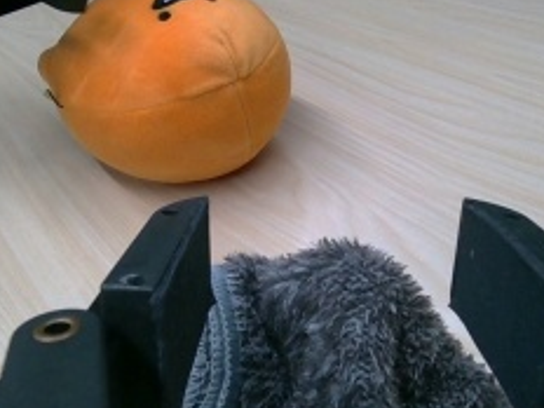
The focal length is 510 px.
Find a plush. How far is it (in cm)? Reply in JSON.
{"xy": [170, 76], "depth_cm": 23.7}
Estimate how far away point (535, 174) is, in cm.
26.6
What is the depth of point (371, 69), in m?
0.37
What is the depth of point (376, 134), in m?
0.31
